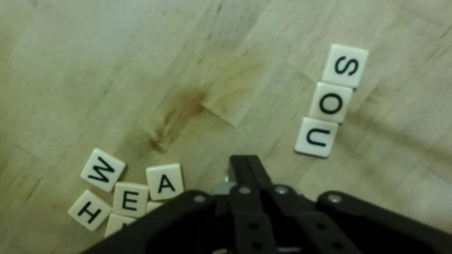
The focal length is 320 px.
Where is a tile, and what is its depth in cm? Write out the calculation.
Position in the image: (103, 168)
Endpoints: (87, 161), (118, 178)
Apparent size = √((118 - 87)² + (178 - 161)²) = 35 px
Real size ≈ 1.9 cm
Distance from the camera = focal length · real size / apparent size = 320 · 1.9 / 35 = 17.4 cm
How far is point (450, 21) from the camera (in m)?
0.156
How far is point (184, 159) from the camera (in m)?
0.176
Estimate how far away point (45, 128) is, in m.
0.172
